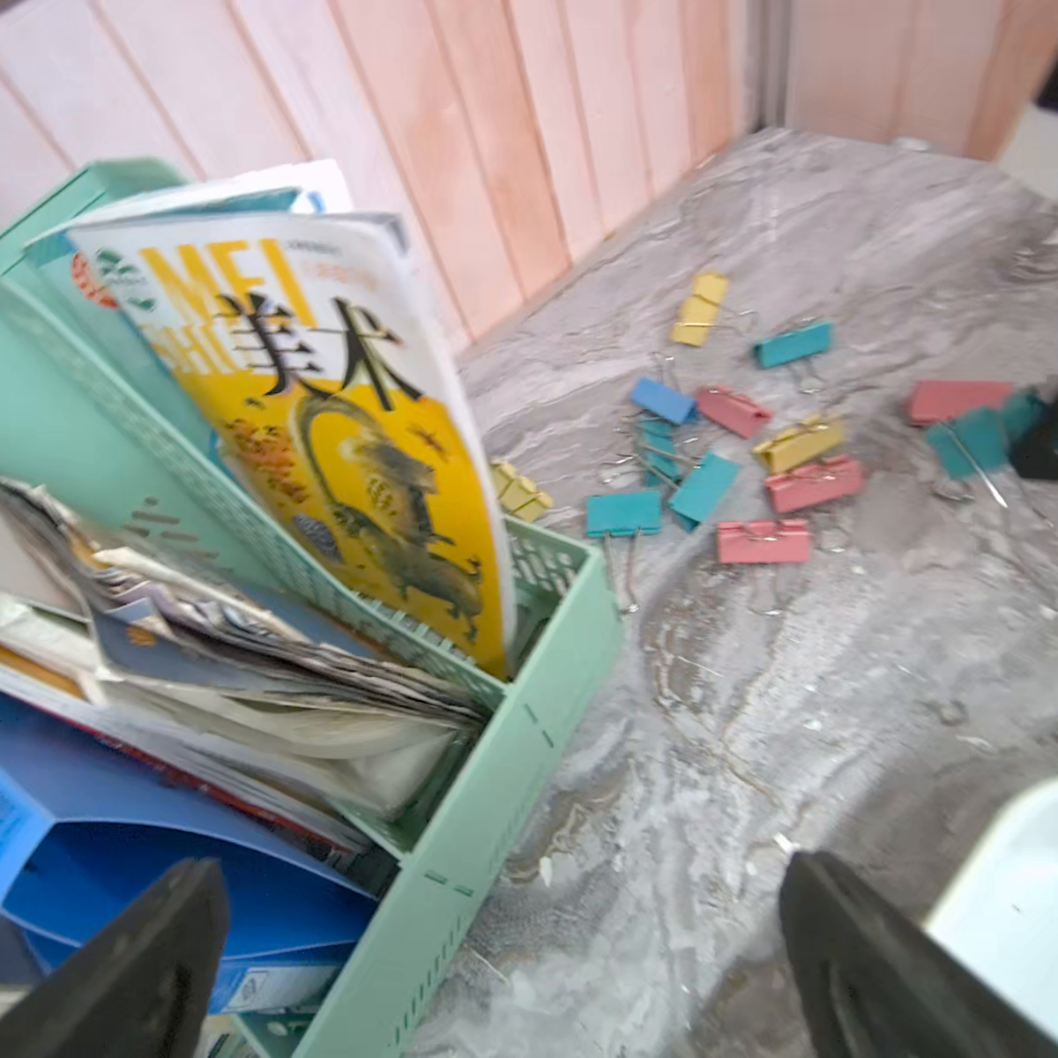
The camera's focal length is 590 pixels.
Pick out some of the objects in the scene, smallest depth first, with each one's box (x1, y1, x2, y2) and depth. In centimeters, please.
- yellow art book: [67, 208, 514, 678]; 26.2 cm
- red binder clip: [718, 519, 811, 564]; 35.0 cm
- red binder clip: [765, 456, 864, 513]; 36.1 cm
- red binder clip: [908, 380, 1017, 427]; 37.7 cm
- teal binder clip: [669, 454, 741, 532]; 38.4 cm
- yellow binder clip: [753, 417, 846, 474]; 38.5 cm
- teal binder clip: [585, 489, 662, 539]; 39.4 cm
- red binder clip: [696, 386, 773, 438]; 41.6 cm
- yellow binder clip: [493, 462, 555, 522]; 41.6 cm
- teal binder clip: [637, 420, 682, 488]; 43.0 cm
- blue binder clip: [754, 321, 833, 369]; 43.4 cm
- blue binder clip: [630, 377, 695, 425]; 43.5 cm
- yellow binder clip: [671, 272, 728, 347]; 46.4 cm

